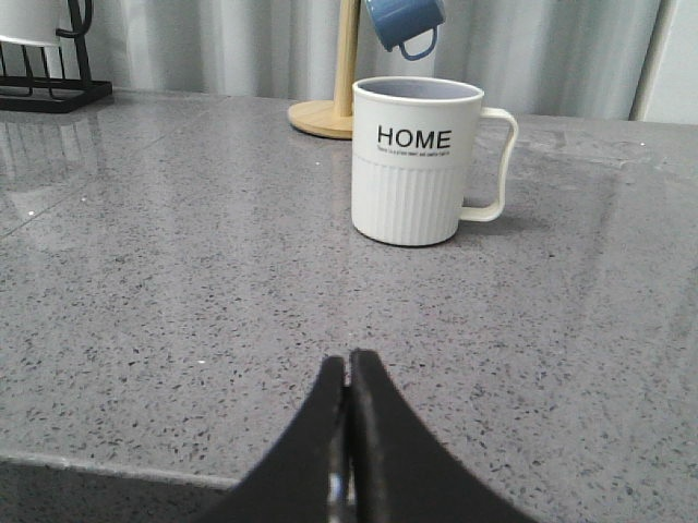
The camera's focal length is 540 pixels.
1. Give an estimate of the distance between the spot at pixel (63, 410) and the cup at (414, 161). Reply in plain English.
The straight-line distance between the spot at pixel (63, 410) and the cup at (414, 161) is 8.8in.
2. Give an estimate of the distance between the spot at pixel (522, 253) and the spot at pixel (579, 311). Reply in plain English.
The straight-line distance between the spot at pixel (522, 253) and the spot at pixel (579, 311) is 2.7in.
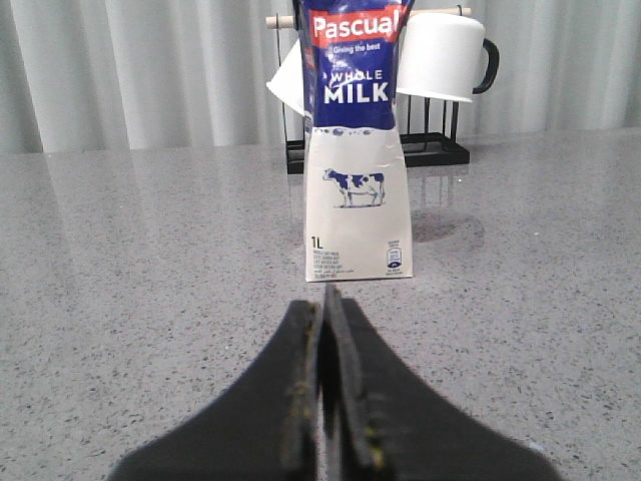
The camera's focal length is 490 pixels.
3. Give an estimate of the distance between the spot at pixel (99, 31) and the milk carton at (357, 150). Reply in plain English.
The straight-line distance between the spot at pixel (99, 31) and the milk carton at (357, 150) is 23.7in.
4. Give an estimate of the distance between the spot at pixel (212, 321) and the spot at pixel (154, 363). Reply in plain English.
The straight-line distance between the spot at pixel (212, 321) and the spot at pixel (154, 363) is 1.8in.
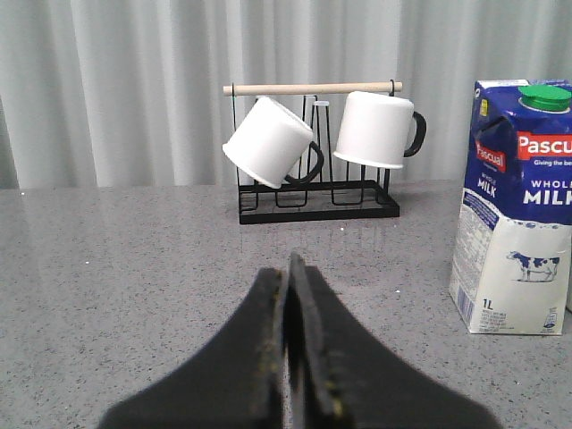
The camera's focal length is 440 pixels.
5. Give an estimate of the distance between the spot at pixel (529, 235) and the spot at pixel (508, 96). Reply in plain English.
The straight-line distance between the spot at pixel (529, 235) and the spot at pixel (508, 96) is 4.2in.
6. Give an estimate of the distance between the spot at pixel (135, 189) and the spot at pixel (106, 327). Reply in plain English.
The straight-line distance between the spot at pixel (135, 189) and the spot at pixel (106, 327) is 15.6in.
